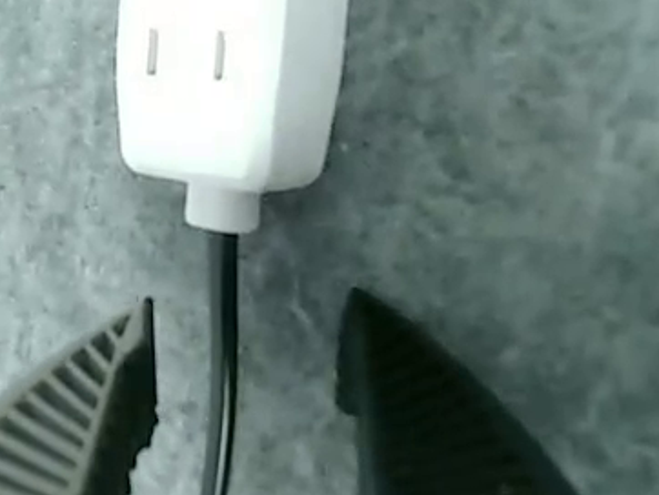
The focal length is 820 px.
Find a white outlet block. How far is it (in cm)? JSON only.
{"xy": [235, 6], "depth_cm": 11.9}
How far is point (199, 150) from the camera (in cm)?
12.4
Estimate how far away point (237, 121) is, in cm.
12.0
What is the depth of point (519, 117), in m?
0.115
